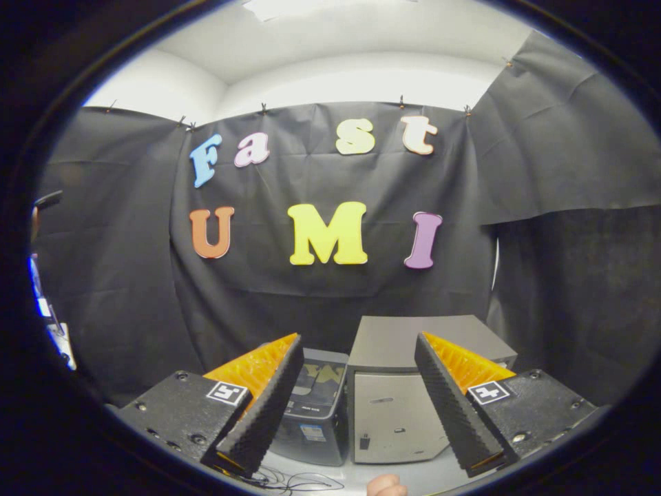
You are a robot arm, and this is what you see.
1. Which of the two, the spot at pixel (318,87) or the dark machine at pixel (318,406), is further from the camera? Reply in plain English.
In this photo, of the spot at pixel (318,87) and the dark machine at pixel (318,406), the more distant one is the spot at pixel (318,87).
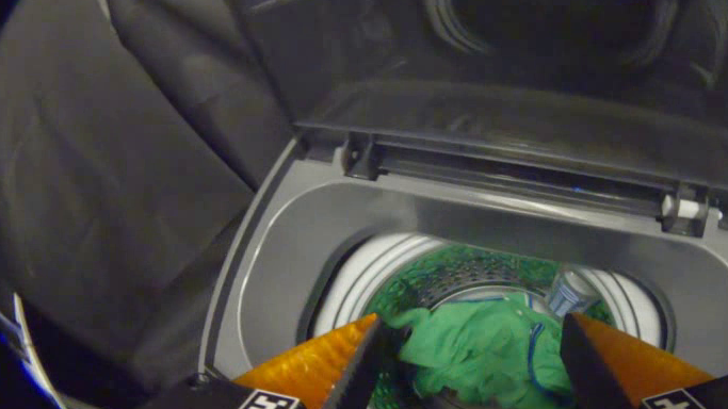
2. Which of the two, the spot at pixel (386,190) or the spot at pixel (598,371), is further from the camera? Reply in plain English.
In this photo, of the spot at pixel (386,190) and the spot at pixel (598,371), the more distant one is the spot at pixel (386,190).
